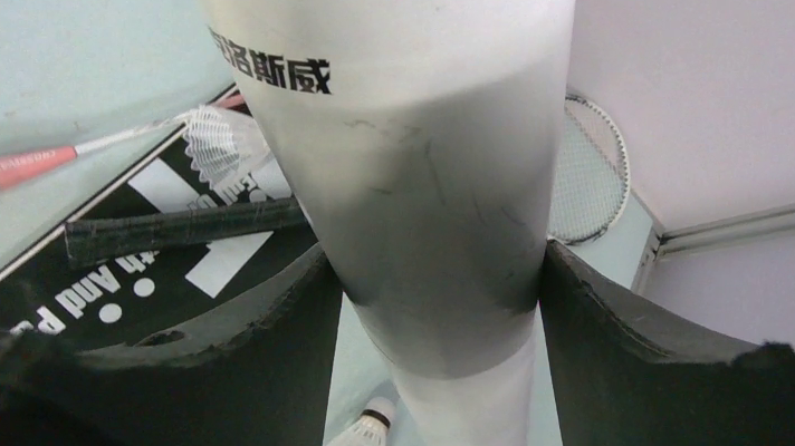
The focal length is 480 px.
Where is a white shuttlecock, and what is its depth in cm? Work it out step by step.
Position in the image: (230, 152)
Edge pixels: (204, 106), (241, 178)
Apparent span = sqrt((241 - 204)**2 + (178 - 106)**2) = 81 px
Physical span ~ 6.5 cm
Depth = focal length * physical span / apparent span = 480 * 6.5 / 81 = 38.5 cm
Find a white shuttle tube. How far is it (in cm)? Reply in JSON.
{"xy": [391, 21], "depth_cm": 6.1}
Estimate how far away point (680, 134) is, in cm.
65.5
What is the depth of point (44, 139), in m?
0.334
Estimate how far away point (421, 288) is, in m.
0.104
